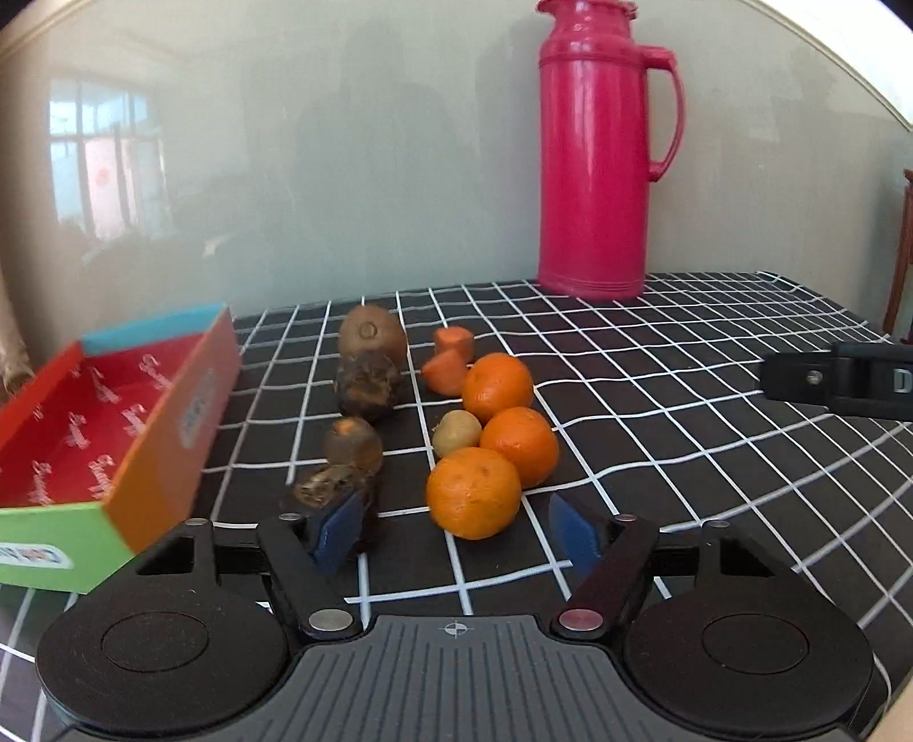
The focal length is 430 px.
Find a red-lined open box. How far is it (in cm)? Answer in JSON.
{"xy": [109, 423], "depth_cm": 26.7}
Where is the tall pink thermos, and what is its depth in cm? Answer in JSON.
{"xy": [597, 154], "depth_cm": 39.8}
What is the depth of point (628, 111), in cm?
36.8
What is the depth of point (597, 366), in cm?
32.8
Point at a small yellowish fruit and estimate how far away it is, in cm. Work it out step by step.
Position in the image: (457, 432)
Edges: (431, 439), (479, 422)
Apparent span = sqrt((479 - 431)^2 + (439 - 422)^2) = 51 px
Actual span ≈ 2.7 cm
Depth = focal length * actual span / apparent span = 430 * 2.7 / 51 = 22.8 cm
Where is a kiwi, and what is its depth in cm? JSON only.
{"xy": [372, 333], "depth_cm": 27.8}
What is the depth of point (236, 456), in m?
0.240
